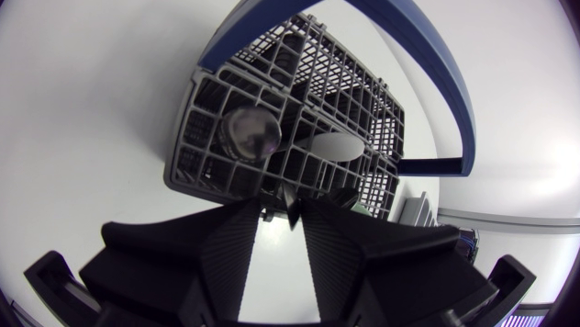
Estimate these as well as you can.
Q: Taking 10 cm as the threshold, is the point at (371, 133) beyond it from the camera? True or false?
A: True.
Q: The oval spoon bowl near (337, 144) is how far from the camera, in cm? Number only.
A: 12.5
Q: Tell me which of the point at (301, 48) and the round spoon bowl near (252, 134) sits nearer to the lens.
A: round spoon bowl near (252, 134)
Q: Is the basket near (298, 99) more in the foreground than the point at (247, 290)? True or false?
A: True.
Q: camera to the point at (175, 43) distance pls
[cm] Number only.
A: 17.9
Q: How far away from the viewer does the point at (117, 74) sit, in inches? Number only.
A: 5.8
